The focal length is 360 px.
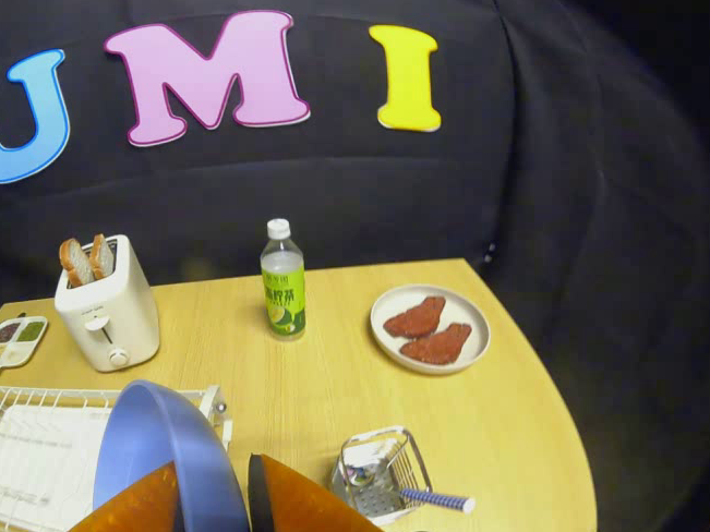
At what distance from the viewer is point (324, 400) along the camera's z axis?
1.425 feet

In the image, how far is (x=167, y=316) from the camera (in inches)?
21.75

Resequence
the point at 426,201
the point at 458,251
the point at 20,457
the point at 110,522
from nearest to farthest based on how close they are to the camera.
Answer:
the point at 110,522, the point at 20,457, the point at 426,201, the point at 458,251

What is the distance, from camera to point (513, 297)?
0.975m

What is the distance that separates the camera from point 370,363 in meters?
0.500

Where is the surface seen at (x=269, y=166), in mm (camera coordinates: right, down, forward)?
(-149, -223, 653)

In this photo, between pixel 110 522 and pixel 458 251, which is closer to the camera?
pixel 110 522

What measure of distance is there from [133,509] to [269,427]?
357mm

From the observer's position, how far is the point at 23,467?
0.236m

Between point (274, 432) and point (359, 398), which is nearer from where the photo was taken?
point (274, 432)

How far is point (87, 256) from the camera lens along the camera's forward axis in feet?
1.590

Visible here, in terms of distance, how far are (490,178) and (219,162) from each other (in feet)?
2.155

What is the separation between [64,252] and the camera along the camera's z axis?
385mm

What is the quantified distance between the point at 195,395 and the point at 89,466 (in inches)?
7.28

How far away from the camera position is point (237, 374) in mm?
462

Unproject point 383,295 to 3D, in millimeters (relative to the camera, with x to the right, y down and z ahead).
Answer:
(48, 55, 598)

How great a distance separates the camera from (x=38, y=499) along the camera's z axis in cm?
20.6

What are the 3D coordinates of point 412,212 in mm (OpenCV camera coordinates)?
(141, -145, 831)

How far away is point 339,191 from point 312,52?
33.5 cm

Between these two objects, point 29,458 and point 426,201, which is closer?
point 29,458

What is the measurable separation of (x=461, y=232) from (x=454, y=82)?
1.434 feet

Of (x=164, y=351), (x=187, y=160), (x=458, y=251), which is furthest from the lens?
(x=458, y=251)

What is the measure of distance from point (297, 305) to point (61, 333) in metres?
0.449
